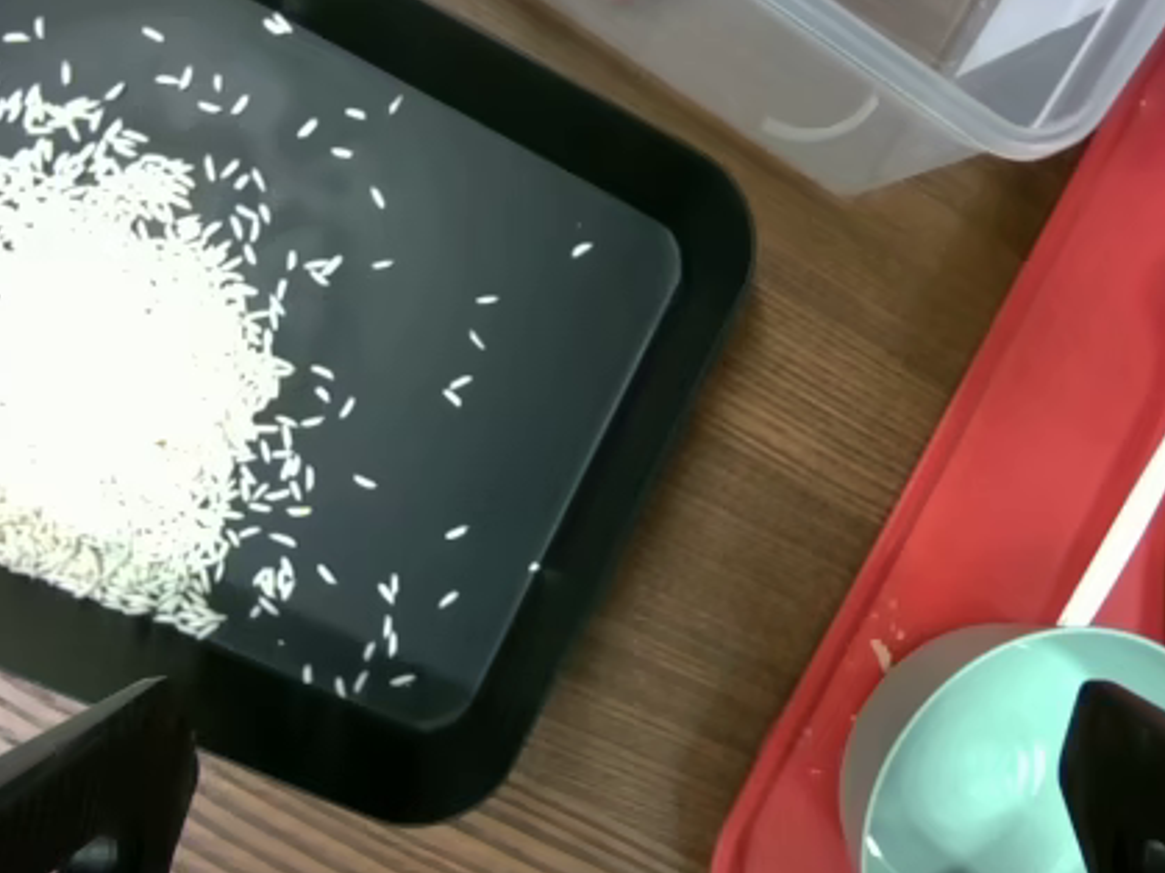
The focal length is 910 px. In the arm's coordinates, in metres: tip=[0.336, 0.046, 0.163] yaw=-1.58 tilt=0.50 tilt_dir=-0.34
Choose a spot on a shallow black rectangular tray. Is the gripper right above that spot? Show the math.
Shallow black rectangular tray: pixel (407, 763)
Going straight down, the gripper lands at: (530, 528)
Error right in the image ≈ -0.033 m
Error up in the image ≈ -0.062 m
Image right, in the arm's axes = (cos(yaw), sin(yaw)) = (cos(-1.58), sin(-1.58)) = (-0.009, -1.000)
Image up, in the arm's axes = (-sin(yaw), cos(yaw)) = (1.000, -0.009)
Move = error right * image right + error up * image up = -0.033 * (-0.009, -1.000) + (-0.062) * (1.000, -0.009) = (-0.062, 0.034) m
New position = tip + move = (0.336, 0.046) + (-0.062, 0.034) = (0.274, 0.080) m
Length of the move = sqrt((-0.062)^2 + 0.034^2) = 0.071 m
Lined up (within 0.02 m)? 0.071 >= 0.02, so no
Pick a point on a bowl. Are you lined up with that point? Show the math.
Bowl: pixel (957, 824)
Going straight down, the gripper lands at: (530, 528)
Error right in the image ≈ 0.137 m
Error up in the image ≈ -0.097 m
Image right, in the arm's axes = (cos(yaw), sin(yaw)) = (cos(-1.58), sin(-1.58)) = (-0.009, -1.000)
Image up, in the arm's axes = (-sin(yaw), cos(yaw)) = (1.000, -0.009)
Move = error right * image right + error up * image up = 0.137 * (-0.009, -1.000) + (-0.097) * (1.000, -0.009) = (-0.098, -0.136) m
New position = tip + move = (0.336, 0.046) + (-0.098, -0.136) = (0.238, -0.090) m
Length of the move = sqrt((-0.098)^2 + (-0.136)^2) = 0.168 m
Lined up (within 0.02 m)? 0.168 >= 0.02, so no
